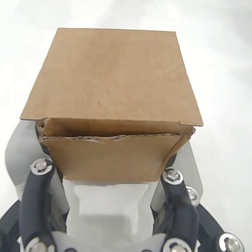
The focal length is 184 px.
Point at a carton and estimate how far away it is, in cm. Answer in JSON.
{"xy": [110, 79], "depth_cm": 9.5}
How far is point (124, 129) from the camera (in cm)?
8.6
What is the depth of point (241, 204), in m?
0.150
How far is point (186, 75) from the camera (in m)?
0.096
